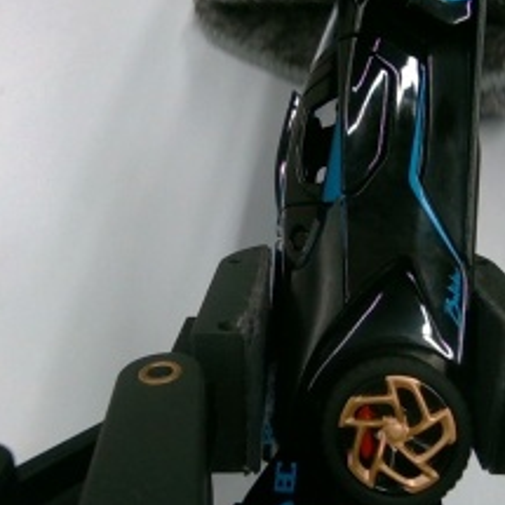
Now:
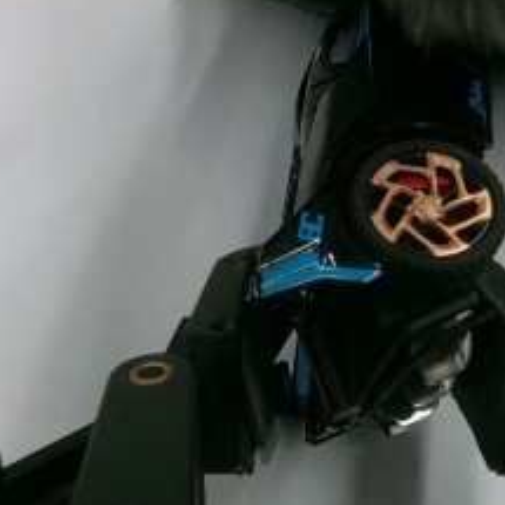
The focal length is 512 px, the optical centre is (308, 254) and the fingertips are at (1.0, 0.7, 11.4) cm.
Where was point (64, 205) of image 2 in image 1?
[56, 317]
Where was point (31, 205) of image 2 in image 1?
[25, 318]
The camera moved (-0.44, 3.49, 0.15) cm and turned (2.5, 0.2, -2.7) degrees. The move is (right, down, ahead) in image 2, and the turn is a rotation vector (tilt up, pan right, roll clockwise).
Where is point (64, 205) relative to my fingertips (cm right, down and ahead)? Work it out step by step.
Same point in image 1: (56, 317)
Lens distortion: small
Corrected for the turn = (56, 317) rotated by (-2.5, -0.2, 2.7) degrees = (49, 328)
Disparity in y = 328 − 205 = 123 px
Pixels from centre = 328 − 254 = 74 px
Depth = (focal length × move down − pixels from centre × move ahead) ÷ disparity = (512 × 3.49 − 74 × 0.15) ÷ 123 = (1786.88 − 11.1) ÷ 123 = 1775.78 ÷ 123 = 14.4 cm
Right of the camera = (x − centre x) × depth ÷ focal length = (64 − 308) × 14.4 ÷ 512 = -6.9 cm
Down from the camera = (y − centre y) × depth ÷ focal length = (205 − 254) × 14.4 ÷ 512 = -1.4 cm
Offset = (right, down, depth) − fingertips = (-6.9, -1.4, 14.4) − (1.0, 0.7, 11.4) = (-7.9, -2.1, 3.0) cm
Would the fingertips close on that exact spot? no
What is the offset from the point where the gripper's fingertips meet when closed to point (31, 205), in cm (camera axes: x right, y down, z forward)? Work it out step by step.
Same point in image 1: (25, 318)
Lens distortion: small
Corrected for the turn = (25, 318) rotated by (-2.5, -0.2, 2.7) degrees = (18, 327)
Disparity in y = 327 − 205 = 122 px
Pixels from centre = 327 − 254 = 73 px
Depth = (focal length × move down − pixels from centre × move ahead) ÷ disparity = (512 × 3.49 − 73 × 0.15) ÷ 122 = (1786.88 − 10.95) ÷ 122 = 1775.93 ÷ 122 = 14.6 cm
Right of the camera = (x − centre x) × depth ÷ focal length = (31 − 308) × 14.6 ÷ 512 = -7.9 cm
Down from the camera = (y − centre y) × depth ÷ focal length = (205 − 254) × 14.6 ÷ 512 = -1.4 cm
Offset = (right, down, depth) − fingertips = (-7.9, -1.4, 14.6) − (1.0, 0.7, 11.4) = (-8.9, -2.1, 3.2) cm
Would the fingertips close on that exact spot? no
